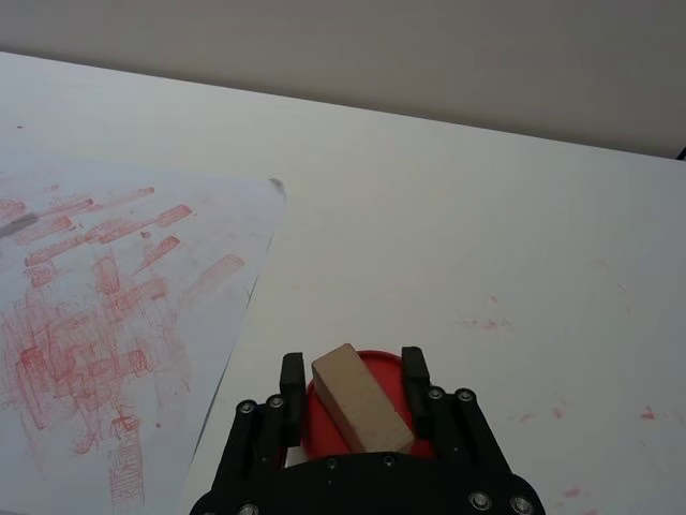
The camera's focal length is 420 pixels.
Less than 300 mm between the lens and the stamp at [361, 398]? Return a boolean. True
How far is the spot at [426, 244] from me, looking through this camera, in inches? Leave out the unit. 10.3
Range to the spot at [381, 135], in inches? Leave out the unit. 12.6
